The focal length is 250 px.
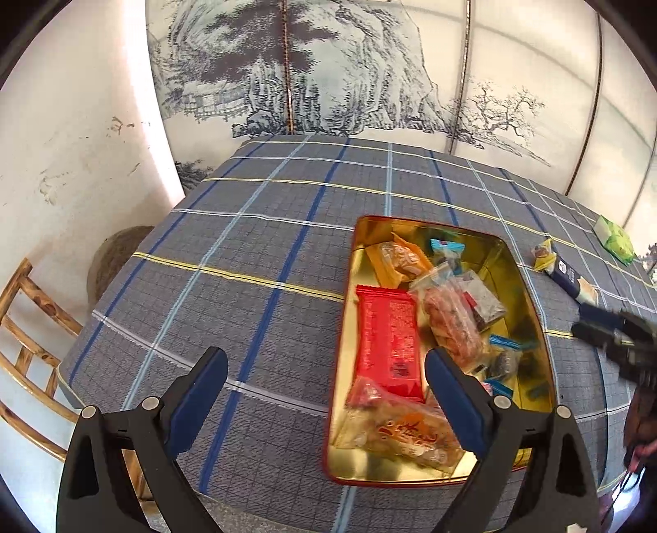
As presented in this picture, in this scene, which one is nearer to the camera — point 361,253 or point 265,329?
point 265,329

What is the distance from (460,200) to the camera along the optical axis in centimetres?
37.8

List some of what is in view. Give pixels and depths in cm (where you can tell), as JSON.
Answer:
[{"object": "long red packet", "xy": [388, 340], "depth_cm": 19.6}, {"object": "green packet", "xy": [616, 240]}, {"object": "bamboo chair", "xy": [33, 346]}, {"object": "painted screen", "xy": [329, 66], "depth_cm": 50.6}]

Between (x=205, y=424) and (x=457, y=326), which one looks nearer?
(x=205, y=424)

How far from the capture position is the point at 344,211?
0.343 meters

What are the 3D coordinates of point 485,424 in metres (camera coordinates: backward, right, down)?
(-0.057, 0.049, 0.045)

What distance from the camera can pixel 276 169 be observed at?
0.444m

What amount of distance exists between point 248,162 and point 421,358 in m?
0.487

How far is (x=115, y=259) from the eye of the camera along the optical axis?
2.071 ft

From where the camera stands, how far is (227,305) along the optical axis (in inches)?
9.36

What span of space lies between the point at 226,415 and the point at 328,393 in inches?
3.30

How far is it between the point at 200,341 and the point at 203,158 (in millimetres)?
809

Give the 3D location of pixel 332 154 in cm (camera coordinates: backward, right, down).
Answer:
(-49.2, 1.2, -26.5)

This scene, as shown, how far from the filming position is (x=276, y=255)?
285 mm

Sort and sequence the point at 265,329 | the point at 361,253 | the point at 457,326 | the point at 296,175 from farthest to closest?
the point at 296,175 → the point at 361,253 → the point at 265,329 → the point at 457,326

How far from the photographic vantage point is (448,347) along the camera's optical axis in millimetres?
189

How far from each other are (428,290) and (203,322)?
0.692 feet

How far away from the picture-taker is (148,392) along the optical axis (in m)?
0.171
